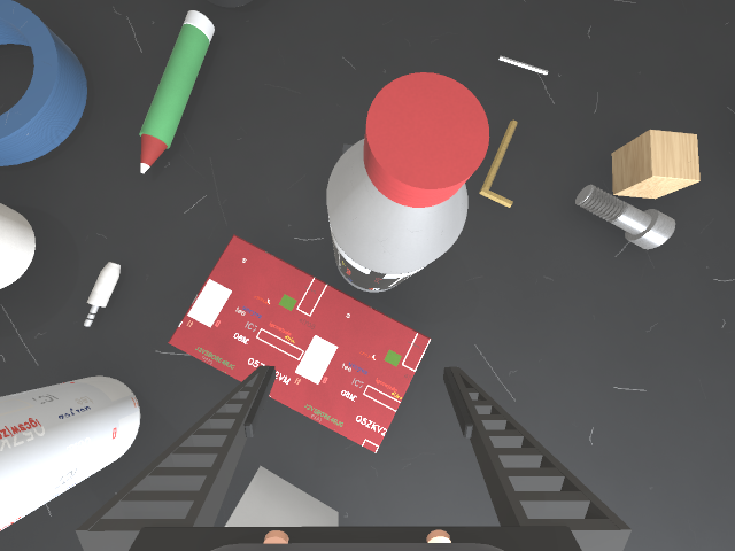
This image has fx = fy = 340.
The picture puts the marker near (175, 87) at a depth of 0.219 m.
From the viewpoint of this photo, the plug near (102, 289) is 0.207 m away.
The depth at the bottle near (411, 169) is 0.079 m.
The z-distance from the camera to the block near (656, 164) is 0.217 m.
